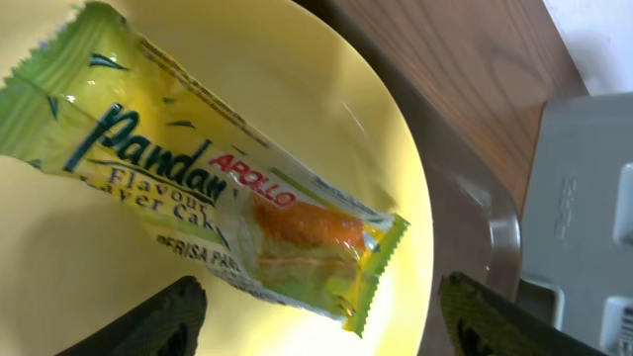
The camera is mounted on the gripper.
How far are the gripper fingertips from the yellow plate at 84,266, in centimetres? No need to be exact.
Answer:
about 7 centimetres
